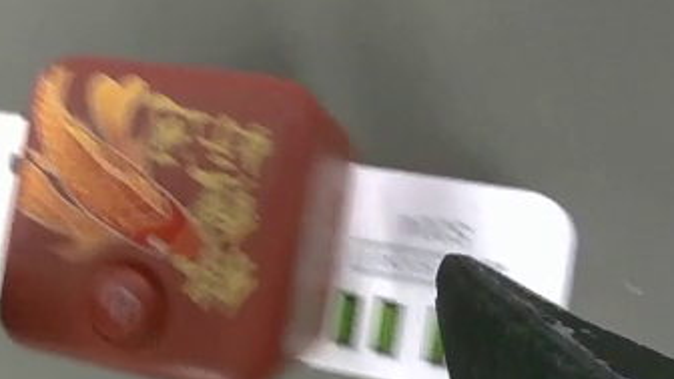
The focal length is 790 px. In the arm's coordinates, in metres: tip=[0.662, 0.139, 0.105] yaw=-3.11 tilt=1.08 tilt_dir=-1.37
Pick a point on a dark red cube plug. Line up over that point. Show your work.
Dark red cube plug: pixel (171, 219)
Going straight down, the gripper lands at: (200, 271)
Error right in the picture ≈ -0.001 m
Error up in the picture ≈ 0.008 m
Picture right, in the arm's axes = (cos(yaw), sin(yaw)) = (cos(-3.11), sin(-3.11)) = (-1.000, -0.032)
Picture up, in the arm's axes = (-sin(yaw), cos(yaw)) = (0.032, -1.000)
Move = error right × picture right + error up × picture up = -0.001 × (-1.000, -0.032) + 0.008 × (0.032, -1.000) = (0.001, -0.008) m
Target = tip + move = (0.662, 0.139) + (0.001, -0.008) = (0.663, 0.131) m
Distance to move = √(0.001² + (-0.008)²) = 0.008 m
Lined up before moving (within 0.02 m)? 0.008 < 0.02, so yes
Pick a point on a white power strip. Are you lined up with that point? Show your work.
White power strip: pixel (512, 233)
Going straight down, the gripper lands at: (200, 271)
Error right in the picture ≈ 0.059 m
Error up in the picture ≈ 0.010 m
Picture right, in the arm's axes = (cos(yaw), sin(yaw)) = (cos(-3.11), sin(-3.11)) = (-1.000, -0.032)
Picture up, in the arm's axes = (-sin(yaw), cos(yaw)) = (0.032, -1.000)
Move = error right × picture right + error up × picture up = 0.059 × (-1.000, -0.032) + 0.010 × (0.032, -1.000) = (-0.059, -0.012) m
Target = tip + move = (0.662, 0.139) + (-0.059, -0.012) = (0.603, 0.127) m
Distance to move = √((-0.059)² + (-0.012)²) = 0.060 m
Lined up (within 0.02 m)? 0.060 ≥ 0.02, so no
